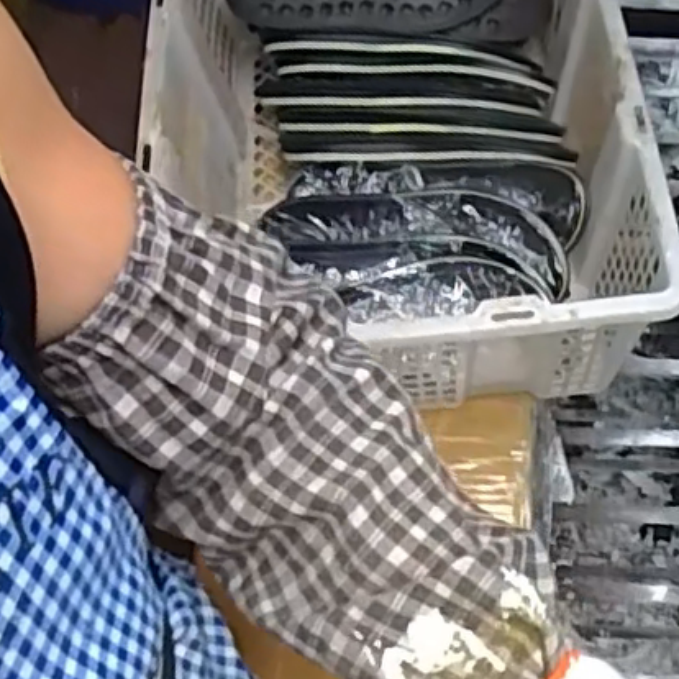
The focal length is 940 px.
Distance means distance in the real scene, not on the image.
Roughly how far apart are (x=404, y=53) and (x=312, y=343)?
44.3 centimetres

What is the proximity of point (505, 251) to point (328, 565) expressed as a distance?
0.39m

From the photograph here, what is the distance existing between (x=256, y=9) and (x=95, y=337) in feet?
1.84

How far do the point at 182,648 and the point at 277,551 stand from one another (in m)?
0.06

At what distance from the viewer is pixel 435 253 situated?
72.4cm

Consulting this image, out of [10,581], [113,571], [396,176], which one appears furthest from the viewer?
[396,176]

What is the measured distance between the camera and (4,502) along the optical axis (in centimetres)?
27.4

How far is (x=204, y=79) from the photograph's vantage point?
31.22 inches

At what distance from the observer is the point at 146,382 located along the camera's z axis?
359mm

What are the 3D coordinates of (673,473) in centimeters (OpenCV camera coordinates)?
(40.8, 16.4, 110.4)

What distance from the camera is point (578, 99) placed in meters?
0.81

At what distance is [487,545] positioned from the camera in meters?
0.38

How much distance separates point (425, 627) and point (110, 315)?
16.6cm

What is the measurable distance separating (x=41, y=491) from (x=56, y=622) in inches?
1.60

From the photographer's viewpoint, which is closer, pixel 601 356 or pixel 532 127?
pixel 601 356

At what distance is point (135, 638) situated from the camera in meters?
0.34

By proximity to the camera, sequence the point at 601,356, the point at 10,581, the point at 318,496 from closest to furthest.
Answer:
the point at 10,581 < the point at 318,496 < the point at 601,356

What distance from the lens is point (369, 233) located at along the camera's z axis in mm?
739

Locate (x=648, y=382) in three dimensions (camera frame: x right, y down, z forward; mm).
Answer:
(463, 65, 1358)

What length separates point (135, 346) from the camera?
347 mm

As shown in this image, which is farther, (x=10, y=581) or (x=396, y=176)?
(x=396, y=176)

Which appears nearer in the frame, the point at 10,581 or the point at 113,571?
the point at 10,581

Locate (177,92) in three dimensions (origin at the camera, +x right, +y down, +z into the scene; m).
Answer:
(-0.131, -0.205, 0.805)
